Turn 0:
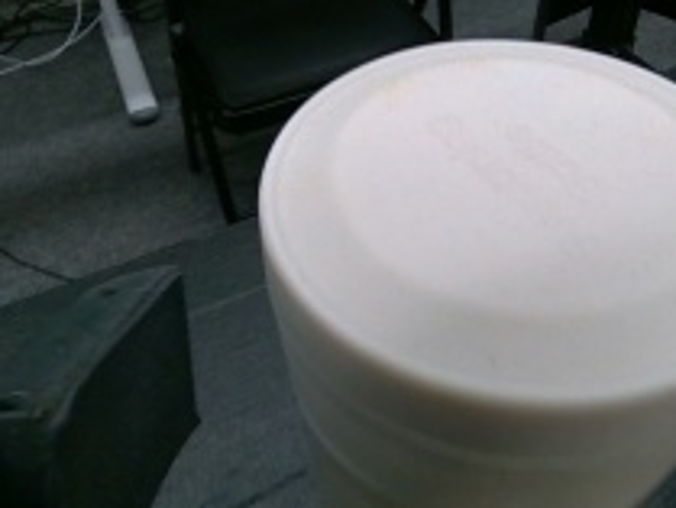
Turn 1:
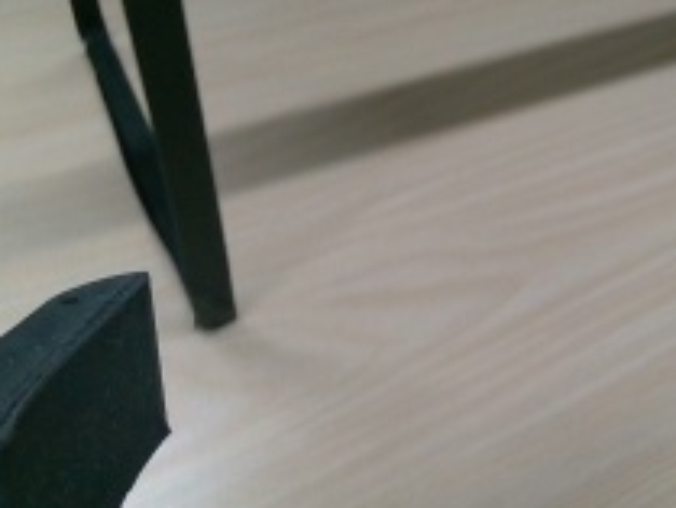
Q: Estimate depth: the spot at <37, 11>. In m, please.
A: 0.40 m.
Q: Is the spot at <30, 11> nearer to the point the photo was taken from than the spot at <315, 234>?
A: Nope.
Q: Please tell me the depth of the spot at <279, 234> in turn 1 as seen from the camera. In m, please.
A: 0.27 m.
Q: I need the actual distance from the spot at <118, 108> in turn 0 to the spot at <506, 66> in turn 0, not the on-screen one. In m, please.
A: 2.01 m.
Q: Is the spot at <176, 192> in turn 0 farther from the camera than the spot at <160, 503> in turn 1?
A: Yep.
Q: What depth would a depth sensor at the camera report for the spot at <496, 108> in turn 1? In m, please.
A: 0.33 m.
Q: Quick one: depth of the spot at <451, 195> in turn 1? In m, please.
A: 0.29 m.
